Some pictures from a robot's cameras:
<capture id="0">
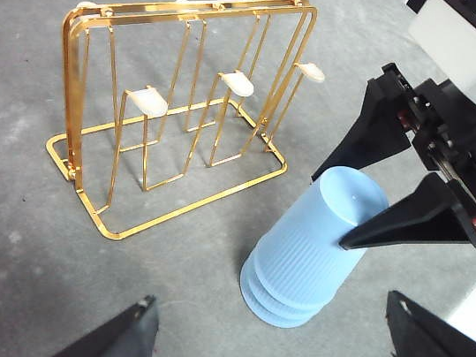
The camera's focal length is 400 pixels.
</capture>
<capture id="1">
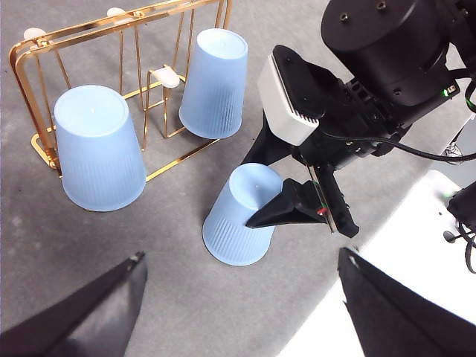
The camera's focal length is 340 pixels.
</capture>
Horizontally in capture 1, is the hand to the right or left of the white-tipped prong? Right
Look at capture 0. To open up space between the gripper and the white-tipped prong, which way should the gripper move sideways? Left
